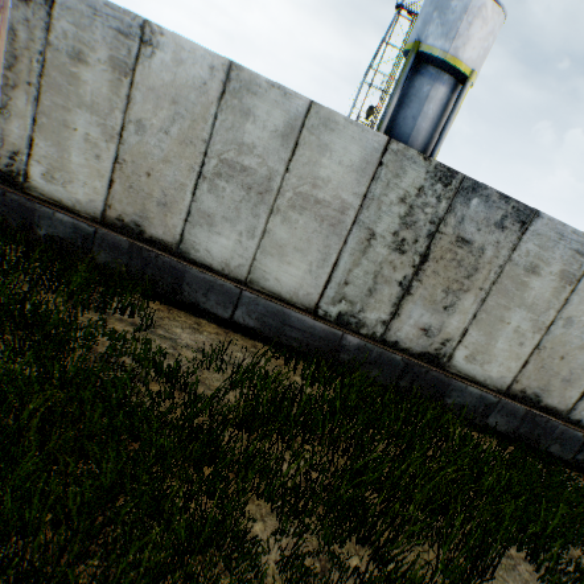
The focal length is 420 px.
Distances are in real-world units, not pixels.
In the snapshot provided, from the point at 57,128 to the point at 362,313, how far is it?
534cm

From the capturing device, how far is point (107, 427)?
416cm

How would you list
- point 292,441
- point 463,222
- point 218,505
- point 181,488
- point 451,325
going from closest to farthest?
point 181,488, point 218,505, point 292,441, point 463,222, point 451,325

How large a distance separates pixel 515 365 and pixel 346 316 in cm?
306

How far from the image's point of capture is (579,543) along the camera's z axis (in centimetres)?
505

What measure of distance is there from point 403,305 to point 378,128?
18.4 metres

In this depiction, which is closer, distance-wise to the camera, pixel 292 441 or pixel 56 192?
pixel 292 441

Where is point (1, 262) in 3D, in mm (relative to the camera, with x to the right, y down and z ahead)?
(-3924, -364, 6374)

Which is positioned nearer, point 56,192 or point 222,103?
point 222,103

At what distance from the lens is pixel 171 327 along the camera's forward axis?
22.2 ft

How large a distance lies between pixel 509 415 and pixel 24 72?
927cm

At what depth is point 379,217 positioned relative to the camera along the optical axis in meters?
6.53

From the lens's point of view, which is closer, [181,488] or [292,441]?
[181,488]

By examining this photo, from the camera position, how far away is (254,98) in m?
6.38

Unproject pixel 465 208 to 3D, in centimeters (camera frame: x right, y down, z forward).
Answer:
(266, -126, 630)

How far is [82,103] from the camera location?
676 cm

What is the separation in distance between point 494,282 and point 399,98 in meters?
19.2

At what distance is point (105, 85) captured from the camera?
21.8 ft

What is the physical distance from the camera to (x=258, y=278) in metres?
7.08

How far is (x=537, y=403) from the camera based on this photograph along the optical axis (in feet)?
22.8

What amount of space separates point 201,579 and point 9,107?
702cm

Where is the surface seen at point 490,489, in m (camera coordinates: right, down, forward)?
(2.59, 2.57, 5.02)

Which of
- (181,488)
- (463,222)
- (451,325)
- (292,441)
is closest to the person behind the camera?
(181,488)
